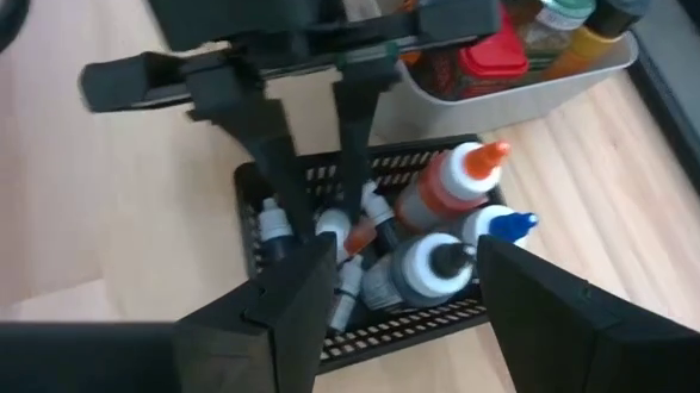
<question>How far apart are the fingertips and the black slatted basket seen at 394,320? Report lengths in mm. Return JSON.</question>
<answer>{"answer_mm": 141}</answer>
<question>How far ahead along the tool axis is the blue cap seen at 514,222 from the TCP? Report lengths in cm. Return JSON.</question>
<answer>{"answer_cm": 5.7}</answer>
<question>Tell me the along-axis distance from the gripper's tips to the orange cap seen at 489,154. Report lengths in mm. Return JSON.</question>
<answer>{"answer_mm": 74}</answer>
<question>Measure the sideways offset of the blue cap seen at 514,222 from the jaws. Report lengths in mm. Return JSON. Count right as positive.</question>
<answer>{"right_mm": 49}</answer>
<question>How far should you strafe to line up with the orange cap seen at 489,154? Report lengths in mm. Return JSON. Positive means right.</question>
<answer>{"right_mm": 40}</answer>
